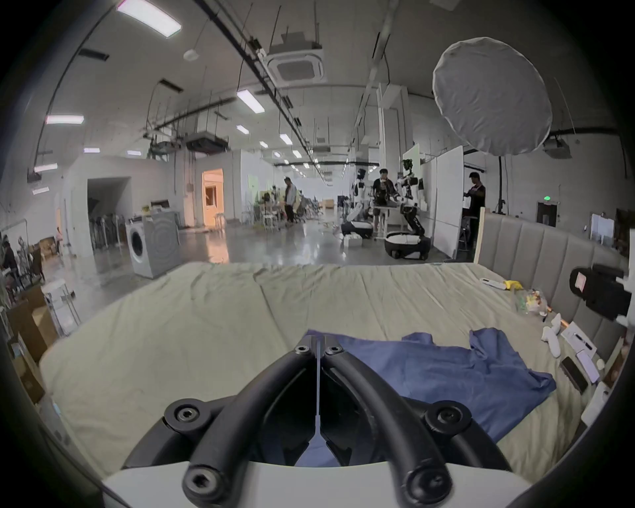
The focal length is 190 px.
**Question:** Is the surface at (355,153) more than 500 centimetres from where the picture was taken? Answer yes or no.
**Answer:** yes

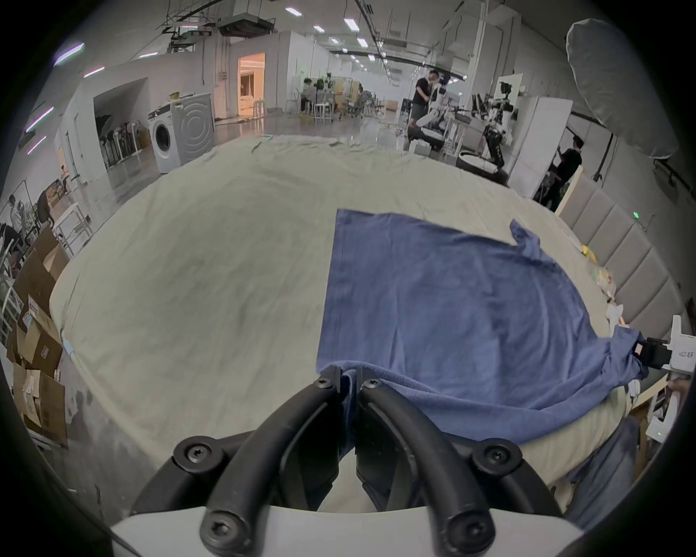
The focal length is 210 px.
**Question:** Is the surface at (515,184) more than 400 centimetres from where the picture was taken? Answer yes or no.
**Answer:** no

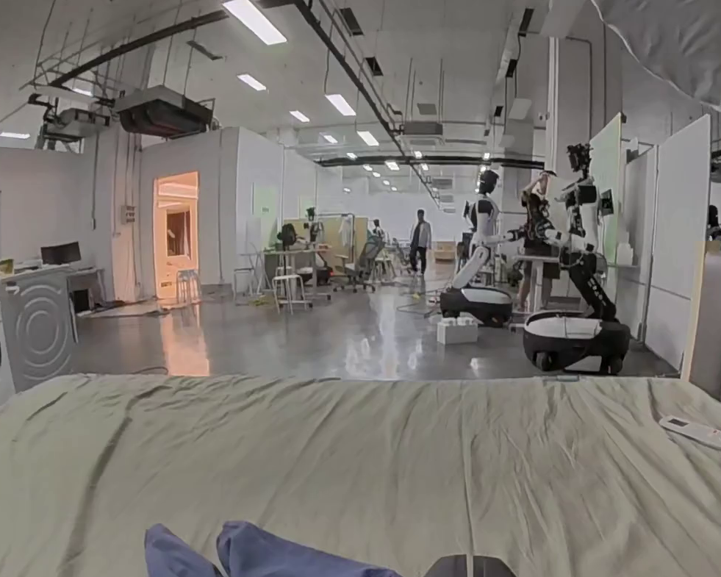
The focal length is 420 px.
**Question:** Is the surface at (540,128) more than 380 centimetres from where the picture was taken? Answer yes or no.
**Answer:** yes

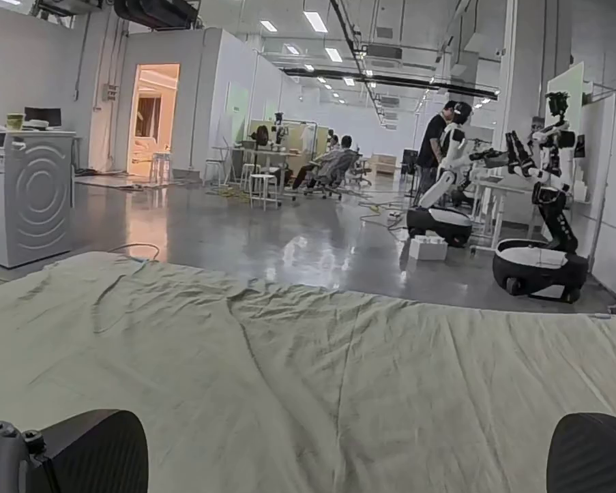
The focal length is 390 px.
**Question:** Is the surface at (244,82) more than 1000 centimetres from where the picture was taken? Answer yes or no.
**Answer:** no

